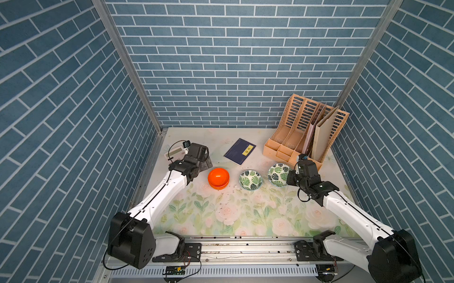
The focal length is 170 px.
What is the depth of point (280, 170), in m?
0.907
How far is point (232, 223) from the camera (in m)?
0.833
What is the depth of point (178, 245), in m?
0.648
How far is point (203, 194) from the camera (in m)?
0.929
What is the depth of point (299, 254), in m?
0.746
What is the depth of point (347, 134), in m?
1.038
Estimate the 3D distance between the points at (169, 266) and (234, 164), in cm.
56.8
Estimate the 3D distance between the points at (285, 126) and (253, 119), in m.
0.235
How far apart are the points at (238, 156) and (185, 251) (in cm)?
55.9
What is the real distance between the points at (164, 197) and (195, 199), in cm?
45.3
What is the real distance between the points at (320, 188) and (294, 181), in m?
0.161
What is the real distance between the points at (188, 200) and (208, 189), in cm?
11.6
